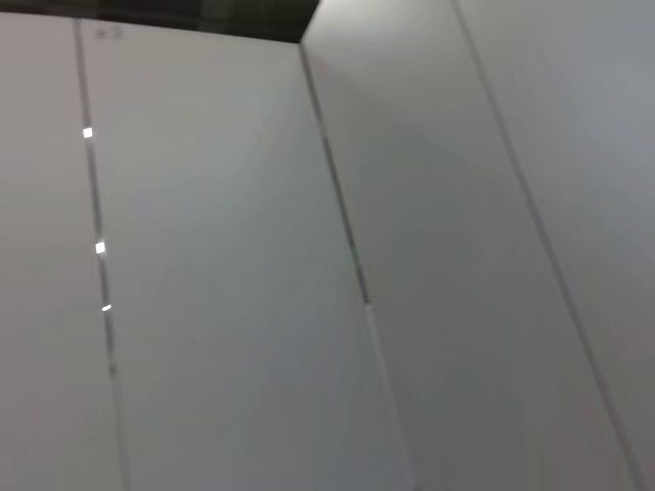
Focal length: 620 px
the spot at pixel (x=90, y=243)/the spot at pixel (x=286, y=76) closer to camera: the spot at pixel (x=90, y=243)
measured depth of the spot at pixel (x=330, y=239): 36 inches
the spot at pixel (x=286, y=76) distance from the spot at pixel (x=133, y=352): 21 inches
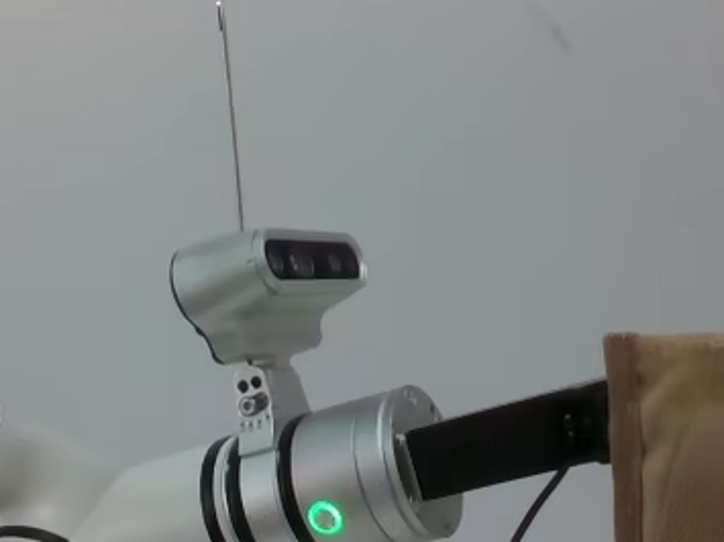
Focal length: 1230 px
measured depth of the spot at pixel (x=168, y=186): 33 inches
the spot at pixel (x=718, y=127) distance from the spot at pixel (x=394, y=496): 20 inches
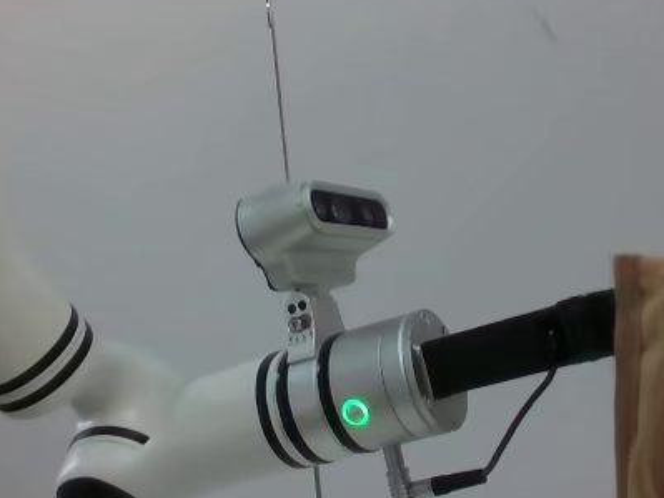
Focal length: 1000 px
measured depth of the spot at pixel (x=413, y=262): 34 inches
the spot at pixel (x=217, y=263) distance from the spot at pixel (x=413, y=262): 7 inches
